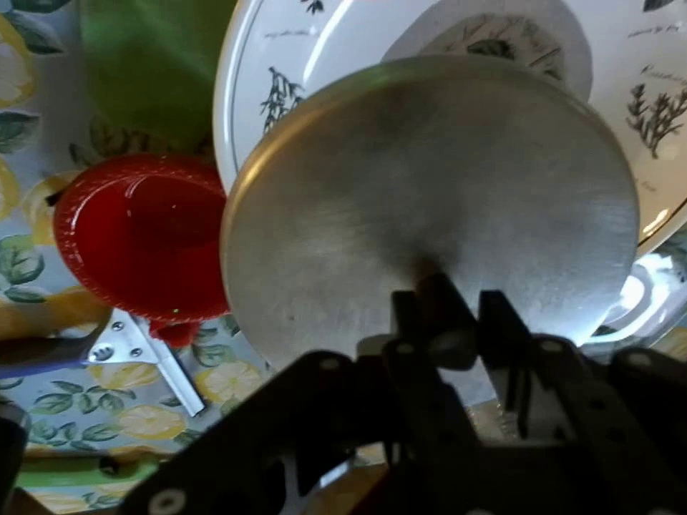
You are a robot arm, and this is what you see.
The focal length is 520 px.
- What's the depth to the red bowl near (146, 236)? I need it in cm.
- 41.8 centimeters
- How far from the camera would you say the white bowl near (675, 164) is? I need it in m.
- 0.358 meters
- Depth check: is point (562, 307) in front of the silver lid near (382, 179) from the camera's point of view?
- no
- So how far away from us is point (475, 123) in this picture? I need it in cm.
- 15.3 centimeters
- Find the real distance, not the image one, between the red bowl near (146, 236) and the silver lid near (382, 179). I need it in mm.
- 307 millimeters
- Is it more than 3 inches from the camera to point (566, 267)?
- yes
